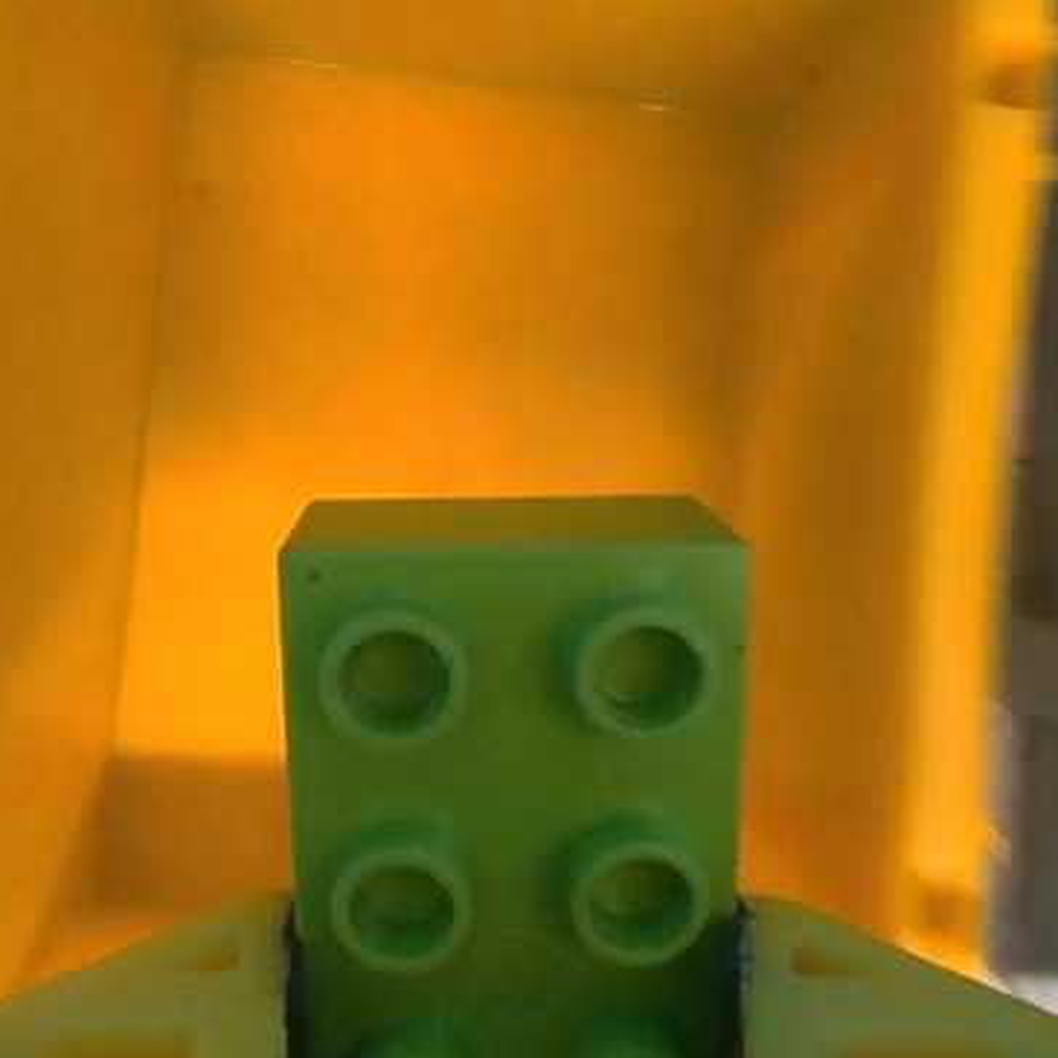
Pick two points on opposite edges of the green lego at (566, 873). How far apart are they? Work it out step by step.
Actual size ≈ 3.0 cm
Edge pixels: (295, 873), (736, 873)
Apparent size = 736 − 295 = 441 px
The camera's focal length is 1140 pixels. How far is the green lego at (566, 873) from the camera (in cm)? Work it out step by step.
Depth = focal length × actual size / apparent size = 1140 × 3.0 / 441 = 7.8 cm
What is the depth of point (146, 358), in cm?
18.0
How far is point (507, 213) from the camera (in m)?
0.19
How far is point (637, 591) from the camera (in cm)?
7.3
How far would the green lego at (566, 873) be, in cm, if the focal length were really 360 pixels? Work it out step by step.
Depth = focal length × actual size / apparent size = 360 × 3.0 / 441 = 2.4 cm
